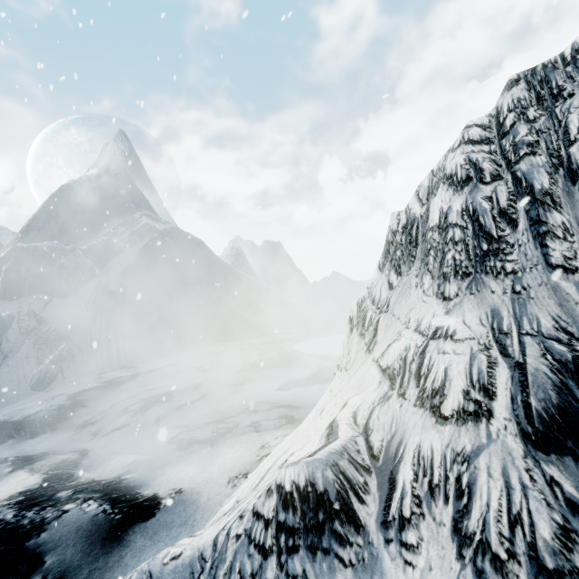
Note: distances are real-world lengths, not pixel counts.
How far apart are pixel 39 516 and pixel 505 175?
6.76m

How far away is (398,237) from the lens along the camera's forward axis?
145 inches

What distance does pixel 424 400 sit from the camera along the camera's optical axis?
6.79 feet

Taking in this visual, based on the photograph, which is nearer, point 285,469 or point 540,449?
point 540,449

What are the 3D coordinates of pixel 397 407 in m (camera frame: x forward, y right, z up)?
(2.23, 0.83, -0.91)

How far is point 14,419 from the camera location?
915 centimetres

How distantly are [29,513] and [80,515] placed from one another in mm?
726

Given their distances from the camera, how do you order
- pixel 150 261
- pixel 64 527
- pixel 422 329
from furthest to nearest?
pixel 150 261 > pixel 64 527 > pixel 422 329

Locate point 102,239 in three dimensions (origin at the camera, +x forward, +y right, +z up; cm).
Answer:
(2606, -1682, 452)

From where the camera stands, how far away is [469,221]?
269 centimetres

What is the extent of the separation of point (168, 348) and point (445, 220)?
18685 millimetres

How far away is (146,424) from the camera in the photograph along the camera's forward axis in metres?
7.39

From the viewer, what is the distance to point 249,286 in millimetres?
26969

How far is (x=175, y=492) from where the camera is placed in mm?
4285

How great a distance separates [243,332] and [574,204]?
1958 cm

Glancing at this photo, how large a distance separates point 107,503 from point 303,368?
7.00 metres

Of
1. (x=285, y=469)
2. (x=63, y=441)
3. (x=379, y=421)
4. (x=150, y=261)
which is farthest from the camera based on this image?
(x=150, y=261)

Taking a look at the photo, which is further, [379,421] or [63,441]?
[63,441]

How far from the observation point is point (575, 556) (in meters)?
1.28

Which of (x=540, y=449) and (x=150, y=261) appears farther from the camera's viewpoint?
(x=150, y=261)

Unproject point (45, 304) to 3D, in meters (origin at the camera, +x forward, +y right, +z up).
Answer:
(19.34, -16.29, -1.00)

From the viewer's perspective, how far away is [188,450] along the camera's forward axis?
5.55 meters

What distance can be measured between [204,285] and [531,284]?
2237 centimetres
